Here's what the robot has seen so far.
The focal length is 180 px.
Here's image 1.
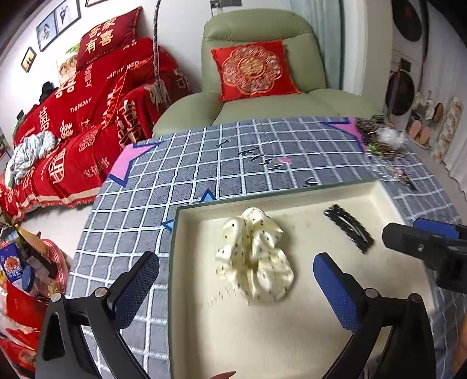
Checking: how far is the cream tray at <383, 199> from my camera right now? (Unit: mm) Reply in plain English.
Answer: I'd say 204 millimeters.
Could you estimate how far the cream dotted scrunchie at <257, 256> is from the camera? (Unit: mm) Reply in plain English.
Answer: I'd say 168 millimeters.
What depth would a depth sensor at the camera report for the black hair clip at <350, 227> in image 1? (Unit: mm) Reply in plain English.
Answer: The black hair clip at <350, 227> in image 1 sits about 197 millimeters away.
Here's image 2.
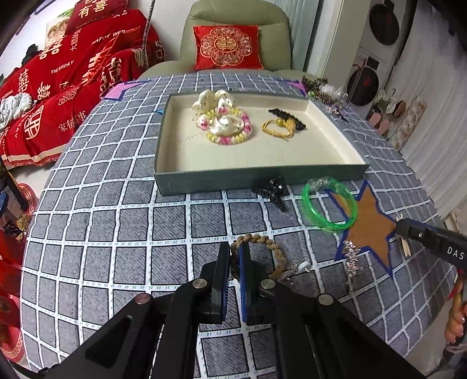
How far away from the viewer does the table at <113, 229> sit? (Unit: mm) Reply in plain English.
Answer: About 161 millimeters from the camera.
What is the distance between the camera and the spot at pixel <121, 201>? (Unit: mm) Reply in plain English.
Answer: Roughly 182 millimeters from the viewpoint.
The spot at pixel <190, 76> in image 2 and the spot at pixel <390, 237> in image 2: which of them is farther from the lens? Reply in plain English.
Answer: Looks like the spot at pixel <190, 76> in image 2.
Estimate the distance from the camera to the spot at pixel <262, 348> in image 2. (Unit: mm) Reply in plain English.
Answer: About 107 millimeters.
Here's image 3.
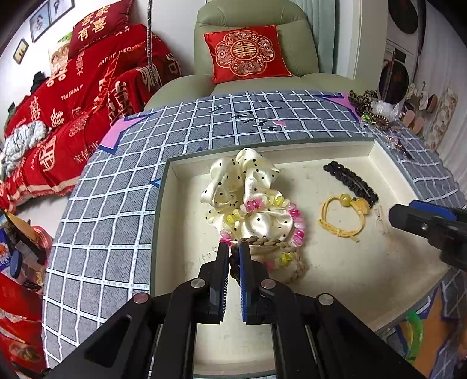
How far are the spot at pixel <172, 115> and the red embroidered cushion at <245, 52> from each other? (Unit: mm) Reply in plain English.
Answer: About 705 millimeters.
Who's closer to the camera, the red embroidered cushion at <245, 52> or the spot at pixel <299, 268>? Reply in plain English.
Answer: Looks like the spot at pixel <299, 268>.
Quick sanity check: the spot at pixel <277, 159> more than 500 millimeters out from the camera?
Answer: no
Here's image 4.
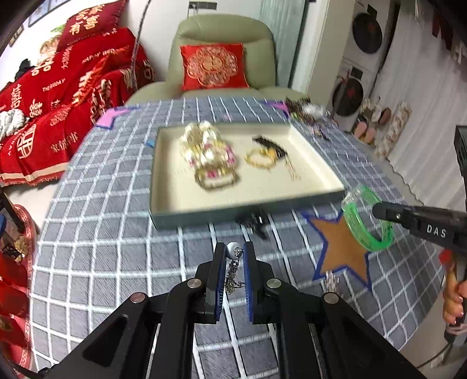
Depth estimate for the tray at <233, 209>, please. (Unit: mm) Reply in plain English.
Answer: 215 millimeters from the camera.
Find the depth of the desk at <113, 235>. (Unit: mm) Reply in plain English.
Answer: Maybe 196 millimeters.
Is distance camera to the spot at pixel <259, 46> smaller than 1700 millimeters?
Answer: yes
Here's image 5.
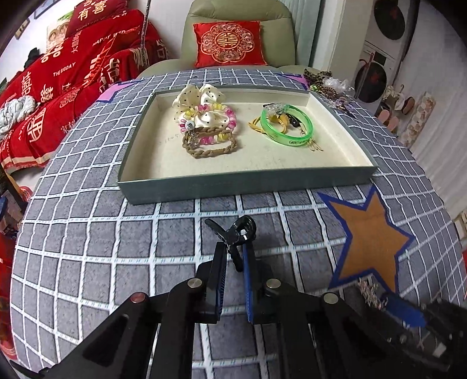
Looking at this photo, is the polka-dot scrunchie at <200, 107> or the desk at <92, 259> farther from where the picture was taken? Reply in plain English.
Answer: The polka-dot scrunchie is more distant.
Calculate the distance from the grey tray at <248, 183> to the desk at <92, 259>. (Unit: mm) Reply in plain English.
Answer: Roughly 166 millimeters.
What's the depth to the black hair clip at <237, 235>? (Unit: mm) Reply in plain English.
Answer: Somewhere near 119 millimeters.
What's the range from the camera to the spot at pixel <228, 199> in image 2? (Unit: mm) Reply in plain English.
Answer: 197 millimeters, roughly.
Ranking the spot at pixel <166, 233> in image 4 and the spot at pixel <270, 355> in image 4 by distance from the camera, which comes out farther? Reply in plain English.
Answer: The spot at pixel <166, 233> in image 4 is farther.
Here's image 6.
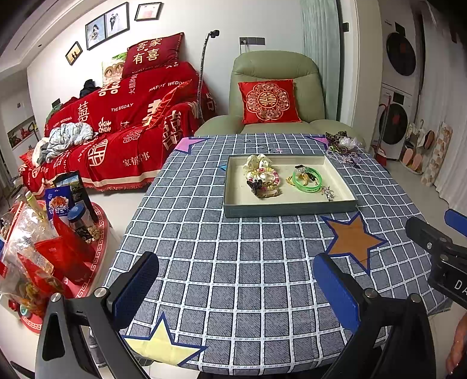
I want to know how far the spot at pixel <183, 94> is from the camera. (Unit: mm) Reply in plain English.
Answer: The camera is 1158 millimeters from the spot at pixel <183, 94>.
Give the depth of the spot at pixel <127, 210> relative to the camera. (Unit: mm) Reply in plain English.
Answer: It's about 1253 millimeters away.
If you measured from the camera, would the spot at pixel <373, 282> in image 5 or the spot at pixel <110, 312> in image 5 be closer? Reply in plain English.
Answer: Should be the spot at pixel <110, 312> in image 5.
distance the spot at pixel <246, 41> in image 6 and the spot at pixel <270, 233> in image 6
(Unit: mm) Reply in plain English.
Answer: About 1965 millimeters.
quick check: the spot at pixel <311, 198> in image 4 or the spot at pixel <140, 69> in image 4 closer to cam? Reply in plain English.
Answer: It's the spot at pixel <311, 198> in image 4.
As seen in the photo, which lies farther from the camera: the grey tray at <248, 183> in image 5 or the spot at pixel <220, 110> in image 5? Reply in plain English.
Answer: My answer is the spot at pixel <220, 110> in image 5.
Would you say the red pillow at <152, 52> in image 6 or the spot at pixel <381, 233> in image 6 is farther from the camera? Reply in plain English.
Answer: Probably the red pillow at <152, 52> in image 6.
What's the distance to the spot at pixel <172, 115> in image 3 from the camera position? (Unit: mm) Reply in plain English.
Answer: I'd say 366 millimeters.
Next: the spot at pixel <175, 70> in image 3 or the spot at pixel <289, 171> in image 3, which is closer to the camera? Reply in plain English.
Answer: The spot at pixel <289, 171> in image 3, I think.
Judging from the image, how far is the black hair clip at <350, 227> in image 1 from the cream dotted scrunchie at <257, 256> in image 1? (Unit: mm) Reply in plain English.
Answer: They're about 129 millimeters apart.
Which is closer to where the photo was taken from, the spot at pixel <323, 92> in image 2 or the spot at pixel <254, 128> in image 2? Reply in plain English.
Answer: The spot at pixel <254, 128> in image 2.
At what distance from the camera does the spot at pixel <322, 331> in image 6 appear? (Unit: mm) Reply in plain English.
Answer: 177 millimeters, roughly.
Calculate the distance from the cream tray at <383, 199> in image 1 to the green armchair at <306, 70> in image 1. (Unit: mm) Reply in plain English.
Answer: 1016 millimeters
